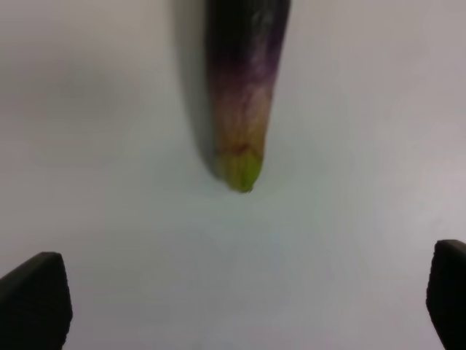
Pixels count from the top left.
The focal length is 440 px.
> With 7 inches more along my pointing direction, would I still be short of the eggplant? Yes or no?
No.
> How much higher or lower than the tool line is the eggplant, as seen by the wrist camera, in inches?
2.1 inches up.
